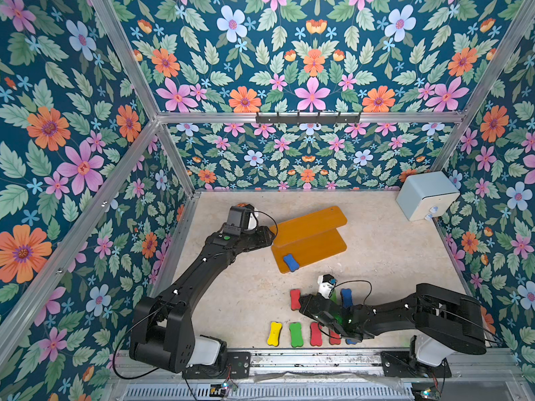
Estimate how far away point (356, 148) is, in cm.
109.5
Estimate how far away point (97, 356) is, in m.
0.70
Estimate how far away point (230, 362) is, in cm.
75.5
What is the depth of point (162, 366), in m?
0.42
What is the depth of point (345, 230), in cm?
108.7
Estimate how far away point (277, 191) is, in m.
1.24
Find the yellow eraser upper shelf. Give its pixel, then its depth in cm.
(275, 328), 81.2 cm
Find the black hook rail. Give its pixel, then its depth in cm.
(278, 119), 93.6 cm
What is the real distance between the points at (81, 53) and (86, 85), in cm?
7.9
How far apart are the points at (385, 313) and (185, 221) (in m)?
0.96
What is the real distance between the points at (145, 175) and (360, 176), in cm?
94.1
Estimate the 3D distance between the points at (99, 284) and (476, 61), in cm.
138.8
